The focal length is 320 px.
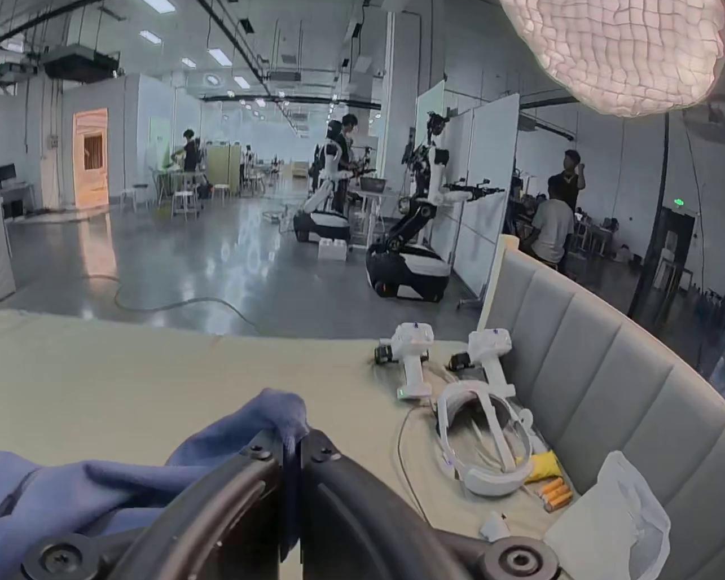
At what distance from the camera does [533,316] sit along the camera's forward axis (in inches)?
31.84

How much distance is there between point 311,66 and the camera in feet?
19.41

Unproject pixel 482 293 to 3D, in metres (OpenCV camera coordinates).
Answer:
(1.040, 0.025, 2.687)

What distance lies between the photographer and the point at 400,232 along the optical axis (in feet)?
8.55

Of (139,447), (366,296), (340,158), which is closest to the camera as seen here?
(139,447)

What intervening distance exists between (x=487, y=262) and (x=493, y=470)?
7.633 ft

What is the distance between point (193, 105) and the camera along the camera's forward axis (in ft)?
18.85

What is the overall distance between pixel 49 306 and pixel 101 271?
0.81m

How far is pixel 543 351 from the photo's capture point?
754 millimetres

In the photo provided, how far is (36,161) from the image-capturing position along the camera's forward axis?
375.1 cm

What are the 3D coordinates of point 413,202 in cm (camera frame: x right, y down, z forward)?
(43.3, -70.6, 255.3)

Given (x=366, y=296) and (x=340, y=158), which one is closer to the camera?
(x=366, y=296)

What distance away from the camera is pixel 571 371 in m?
0.65

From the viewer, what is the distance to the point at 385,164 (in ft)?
17.66

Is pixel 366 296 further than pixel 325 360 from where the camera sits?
Yes

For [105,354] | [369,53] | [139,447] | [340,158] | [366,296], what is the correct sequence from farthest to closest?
[369,53] > [340,158] > [366,296] > [105,354] > [139,447]

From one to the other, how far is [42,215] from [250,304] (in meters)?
6.07

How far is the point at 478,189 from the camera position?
2.35m

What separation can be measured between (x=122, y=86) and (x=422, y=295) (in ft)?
22.67

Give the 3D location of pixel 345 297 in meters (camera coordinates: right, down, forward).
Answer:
(-0.135, 0.061, 2.589)

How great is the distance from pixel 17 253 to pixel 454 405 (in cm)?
489.9

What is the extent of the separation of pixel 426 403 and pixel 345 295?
185.9 centimetres

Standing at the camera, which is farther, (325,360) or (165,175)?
(165,175)
